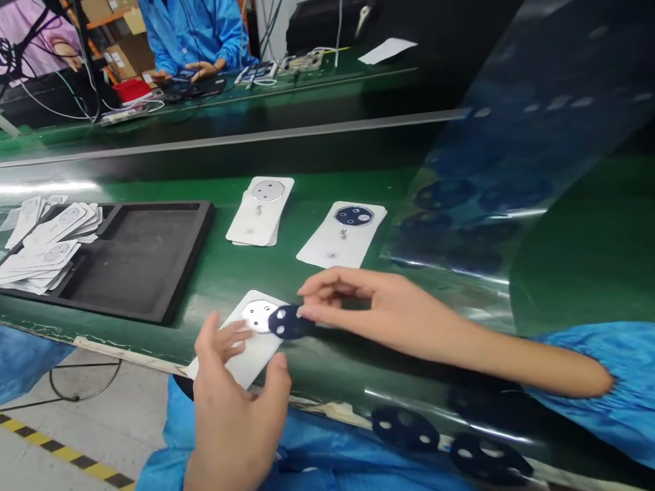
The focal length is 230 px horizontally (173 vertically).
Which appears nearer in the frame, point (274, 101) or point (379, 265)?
point (379, 265)

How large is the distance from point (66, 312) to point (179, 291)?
9.36 inches

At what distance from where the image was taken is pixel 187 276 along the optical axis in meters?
0.304

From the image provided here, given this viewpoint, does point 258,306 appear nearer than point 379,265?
Yes

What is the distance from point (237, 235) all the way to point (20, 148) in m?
1.643

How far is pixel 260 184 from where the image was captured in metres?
0.413

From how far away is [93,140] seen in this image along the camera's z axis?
2.518ft

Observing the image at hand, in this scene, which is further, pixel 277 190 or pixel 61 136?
pixel 61 136

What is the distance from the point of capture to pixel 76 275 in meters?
0.276

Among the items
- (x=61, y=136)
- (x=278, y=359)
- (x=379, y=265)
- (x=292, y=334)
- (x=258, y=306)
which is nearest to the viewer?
(x=278, y=359)

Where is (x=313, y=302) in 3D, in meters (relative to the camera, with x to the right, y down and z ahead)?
(-0.012, 0.075, 0.246)

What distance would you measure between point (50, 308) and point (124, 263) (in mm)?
183

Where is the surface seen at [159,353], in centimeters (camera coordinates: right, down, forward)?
(-20.6, 19.5, 24.1)

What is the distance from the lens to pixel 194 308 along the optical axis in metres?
0.291

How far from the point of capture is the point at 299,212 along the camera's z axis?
0.436 metres

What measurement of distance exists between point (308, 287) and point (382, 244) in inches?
7.71

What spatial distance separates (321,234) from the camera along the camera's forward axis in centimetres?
40.2

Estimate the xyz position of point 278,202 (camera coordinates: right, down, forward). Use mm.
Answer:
(-76, -97, 402)

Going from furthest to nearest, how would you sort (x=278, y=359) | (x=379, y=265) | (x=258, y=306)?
(x=379, y=265) → (x=258, y=306) → (x=278, y=359)

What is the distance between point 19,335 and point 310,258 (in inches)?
31.92

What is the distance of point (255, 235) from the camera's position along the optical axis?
1.223 feet

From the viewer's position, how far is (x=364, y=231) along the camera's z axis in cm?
41.7

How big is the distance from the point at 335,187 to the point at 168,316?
47.8 centimetres
